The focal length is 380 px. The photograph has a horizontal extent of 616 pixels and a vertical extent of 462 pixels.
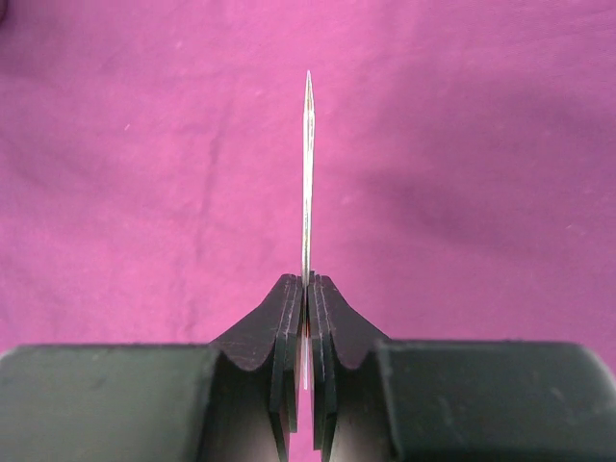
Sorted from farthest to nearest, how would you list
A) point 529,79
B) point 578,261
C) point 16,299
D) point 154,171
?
point 16,299 > point 154,171 > point 578,261 > point 529,79

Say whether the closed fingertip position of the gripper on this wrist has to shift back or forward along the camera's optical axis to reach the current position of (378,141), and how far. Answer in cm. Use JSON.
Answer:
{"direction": "forward", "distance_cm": 5.3}

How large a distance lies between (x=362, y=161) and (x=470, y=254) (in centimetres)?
8.0

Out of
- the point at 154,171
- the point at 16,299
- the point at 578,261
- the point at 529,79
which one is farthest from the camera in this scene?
the point at 16,299

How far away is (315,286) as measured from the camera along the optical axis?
0.123 meters

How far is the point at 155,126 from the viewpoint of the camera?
0.736ft

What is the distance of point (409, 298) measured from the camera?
8.96 inches

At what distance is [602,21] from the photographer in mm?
167

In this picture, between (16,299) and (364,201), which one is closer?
(364,201)

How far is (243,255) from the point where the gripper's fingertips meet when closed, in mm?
98

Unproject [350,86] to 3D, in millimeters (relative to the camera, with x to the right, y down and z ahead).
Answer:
(23, -75, 196)

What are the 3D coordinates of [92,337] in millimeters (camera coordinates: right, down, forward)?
(-165, 83, 290)

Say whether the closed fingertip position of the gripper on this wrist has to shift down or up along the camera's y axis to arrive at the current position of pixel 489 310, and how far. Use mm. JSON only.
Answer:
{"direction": "down", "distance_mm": 28}

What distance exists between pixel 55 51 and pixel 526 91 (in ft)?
0.856

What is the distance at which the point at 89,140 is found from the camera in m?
0.236

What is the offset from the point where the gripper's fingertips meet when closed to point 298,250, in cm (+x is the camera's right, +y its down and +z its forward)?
(-0.1, -0.6, 8.3)

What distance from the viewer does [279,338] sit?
0.082 meters

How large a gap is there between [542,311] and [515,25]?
0.498 ft

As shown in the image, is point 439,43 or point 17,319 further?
point 17,319

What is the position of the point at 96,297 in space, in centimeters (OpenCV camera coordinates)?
(-15.4, 5.0, 27.6)

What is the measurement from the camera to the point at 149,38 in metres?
0.208

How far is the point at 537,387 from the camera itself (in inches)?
1.19

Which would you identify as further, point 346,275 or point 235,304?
point 235,304

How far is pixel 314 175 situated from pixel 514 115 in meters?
0.106

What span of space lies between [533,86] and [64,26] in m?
0.256

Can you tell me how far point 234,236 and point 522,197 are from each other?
16.4cm

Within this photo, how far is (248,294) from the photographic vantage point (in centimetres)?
24.9
